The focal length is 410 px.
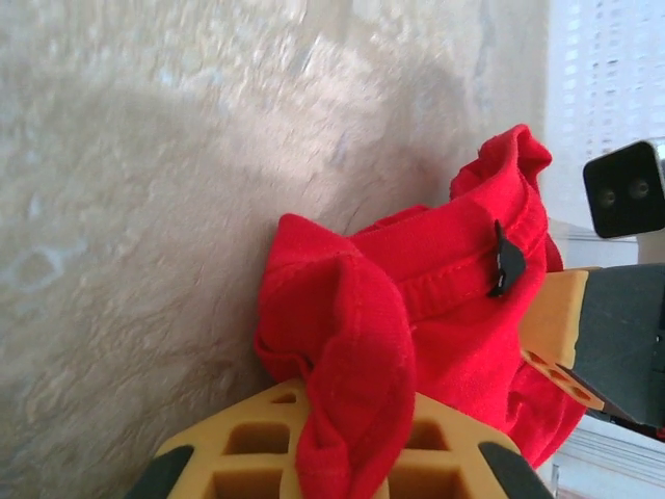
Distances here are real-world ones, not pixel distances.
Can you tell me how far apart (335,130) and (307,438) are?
8.1 cm

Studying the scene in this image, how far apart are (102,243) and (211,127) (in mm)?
31

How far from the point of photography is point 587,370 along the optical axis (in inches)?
5.56

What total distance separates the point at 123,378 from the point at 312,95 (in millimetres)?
78

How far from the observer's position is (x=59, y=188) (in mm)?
61

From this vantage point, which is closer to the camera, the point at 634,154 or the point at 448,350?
the point at 448,350

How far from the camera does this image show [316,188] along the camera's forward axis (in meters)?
0.110

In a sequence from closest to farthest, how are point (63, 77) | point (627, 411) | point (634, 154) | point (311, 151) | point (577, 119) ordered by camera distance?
point (63, 77) < point (311, 151) < point (627, 411) < point (634, 154) < point (577, 119)

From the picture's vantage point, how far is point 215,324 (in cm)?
8.6

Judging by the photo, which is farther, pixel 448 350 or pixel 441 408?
pixel 448 350

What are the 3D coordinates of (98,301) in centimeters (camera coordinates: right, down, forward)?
(-3.8, 0.9, 6.7)

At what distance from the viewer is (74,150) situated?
62 mm

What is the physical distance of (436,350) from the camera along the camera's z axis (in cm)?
9.4

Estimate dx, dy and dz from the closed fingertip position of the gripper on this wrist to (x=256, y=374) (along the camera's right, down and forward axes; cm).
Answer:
(-1.8, -0.4, 0.3)

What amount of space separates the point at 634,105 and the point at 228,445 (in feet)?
1.842

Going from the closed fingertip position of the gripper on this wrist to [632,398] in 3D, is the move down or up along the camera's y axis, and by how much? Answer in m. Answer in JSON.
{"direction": "down", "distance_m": 0.020}

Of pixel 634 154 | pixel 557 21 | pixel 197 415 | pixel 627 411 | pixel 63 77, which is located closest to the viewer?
pixel 63 77

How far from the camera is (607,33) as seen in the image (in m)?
0.449

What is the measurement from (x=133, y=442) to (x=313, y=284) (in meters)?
0.043

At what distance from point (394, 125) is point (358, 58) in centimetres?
2.8

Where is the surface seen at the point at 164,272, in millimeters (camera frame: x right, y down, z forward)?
(-31, 5, 76)

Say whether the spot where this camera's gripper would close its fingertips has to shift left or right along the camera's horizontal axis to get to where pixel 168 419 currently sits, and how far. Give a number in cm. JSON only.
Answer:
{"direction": "left", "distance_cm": 3.2}

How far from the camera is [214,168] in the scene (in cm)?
8.3

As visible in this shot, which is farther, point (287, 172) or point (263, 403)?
point (287, 172)

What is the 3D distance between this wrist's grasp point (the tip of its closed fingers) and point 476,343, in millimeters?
37

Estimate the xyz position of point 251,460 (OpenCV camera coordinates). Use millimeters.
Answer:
(-11, 32, 60)

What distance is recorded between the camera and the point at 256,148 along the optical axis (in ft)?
0.300
